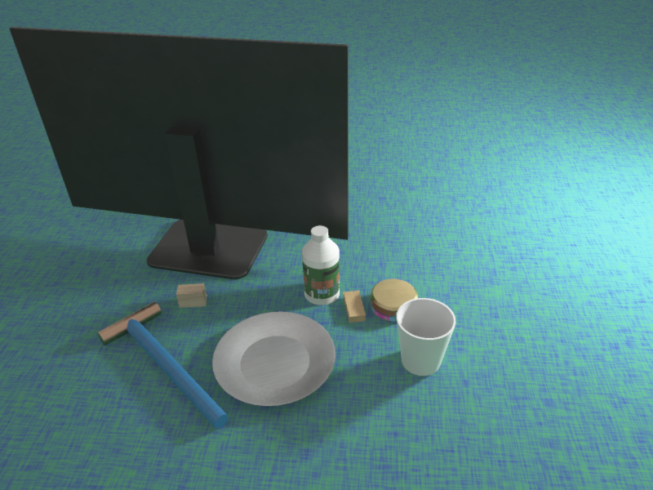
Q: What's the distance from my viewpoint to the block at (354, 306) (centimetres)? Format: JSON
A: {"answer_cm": 102}
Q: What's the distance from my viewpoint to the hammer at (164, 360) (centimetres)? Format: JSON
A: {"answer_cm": 92}
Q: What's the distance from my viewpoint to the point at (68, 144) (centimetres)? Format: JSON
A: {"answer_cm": 111}
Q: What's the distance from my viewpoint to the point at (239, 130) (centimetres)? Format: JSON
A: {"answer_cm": 100}
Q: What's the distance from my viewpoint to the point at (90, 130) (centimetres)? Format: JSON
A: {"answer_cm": 107}
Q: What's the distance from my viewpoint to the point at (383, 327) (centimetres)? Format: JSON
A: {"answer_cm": 100}
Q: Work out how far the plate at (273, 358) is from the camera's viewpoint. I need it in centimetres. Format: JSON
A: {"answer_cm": 94}
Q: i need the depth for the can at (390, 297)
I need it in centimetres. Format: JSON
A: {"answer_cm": 101}
